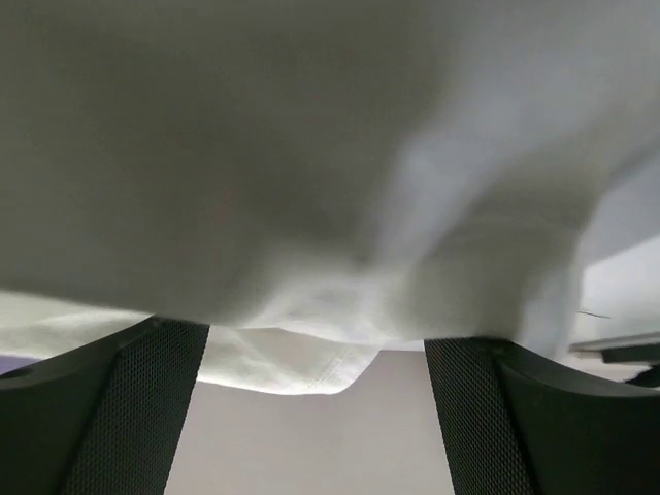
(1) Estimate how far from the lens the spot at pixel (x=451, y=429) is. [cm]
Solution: I'd say 11.1 centimeters.
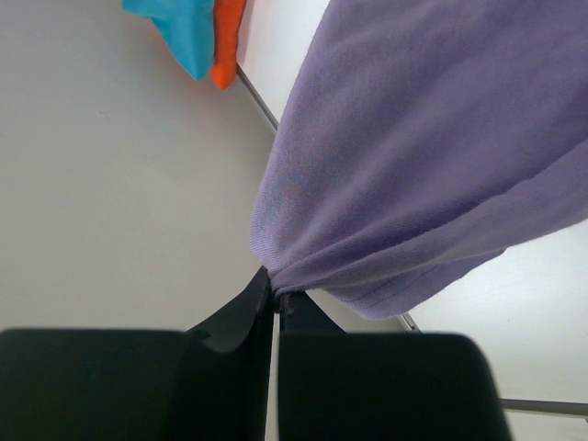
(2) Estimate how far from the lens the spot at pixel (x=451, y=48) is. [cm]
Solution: I'd say 17.4 centimeters.
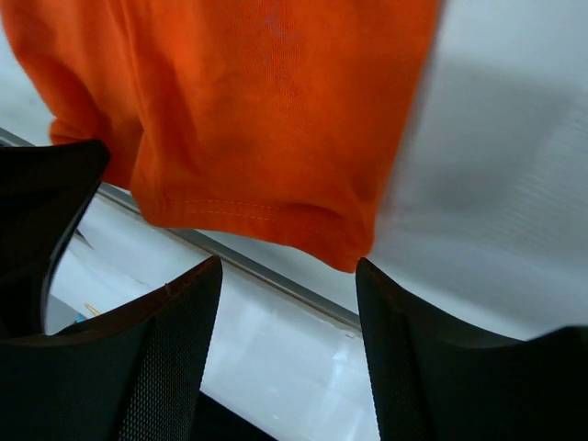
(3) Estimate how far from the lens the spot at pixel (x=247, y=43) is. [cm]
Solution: I'd say 11.9 centimeters.
